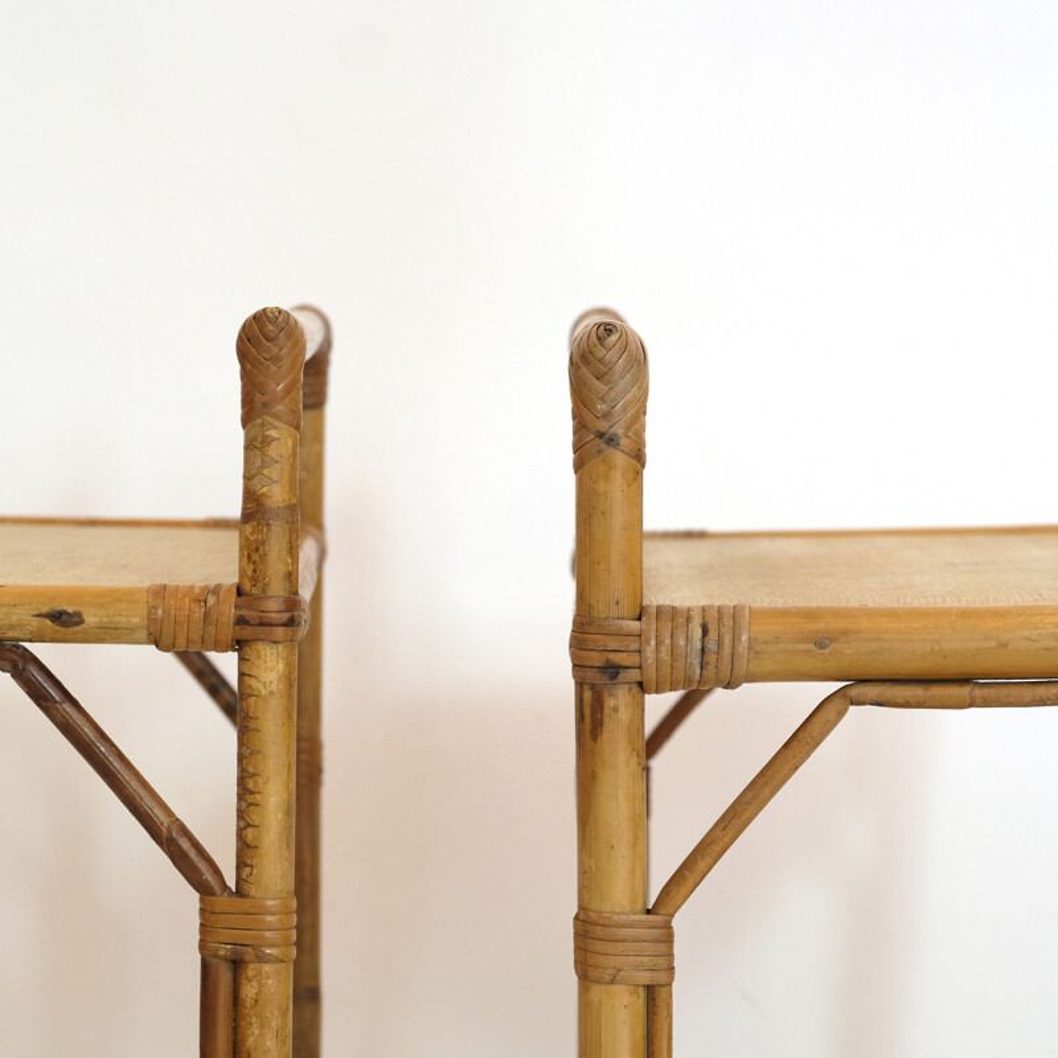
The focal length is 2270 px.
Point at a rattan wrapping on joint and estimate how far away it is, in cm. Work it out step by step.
Position in the image: (221, 616)
Edge pixels: (147, 615), (307, 619)
Size in the image = √((307 − 147)² + (619 − 615)²) = 160 px
Actual size ≈ 6.9 cm
Depth = focal length × actual size ÷ size in the image = 2270 × 6.9 ÷ 160 = 97.9 cm
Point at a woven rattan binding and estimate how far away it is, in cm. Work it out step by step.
Position in the image: (664, 648)
Edge pixels: (570, 652), (749, 644)
Size in the image = √((749 − 570)² + (652 − 644)²) = 179 px
Actual size ≈ 7.4 cm
Depth = focal length × actual size ÷ size in the image = 2270 × 7.4 ÷ 179 = 93.8 cm
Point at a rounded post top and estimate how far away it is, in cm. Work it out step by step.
Position in the image: (607, 388)
Edge pixels: (603, 308), (610, 448)
Size in the image = √((610 − 603)² + (448 − 308)²) = 140 px
Actual size ≈ 5.8 cm
Depth = focal length × actual size ÷ size in the image = 2270 × 5.8 ÷ 140 = 94.0 cm
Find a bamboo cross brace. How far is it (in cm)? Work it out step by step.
Position in the image: (210, 681)
Edge pixels: (184, 651), (237, 716)
Size in the image = √((237 − 184)² + (716 − 651)²) = 84 px
Actual size ≈ 4.6 cm
Depth = focal length × actual size ÷ size in the image = 2270 × 4.6 ÷ 84 = 124.3 cm
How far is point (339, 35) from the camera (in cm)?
154.7
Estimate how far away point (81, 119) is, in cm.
155.2
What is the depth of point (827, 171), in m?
1.553
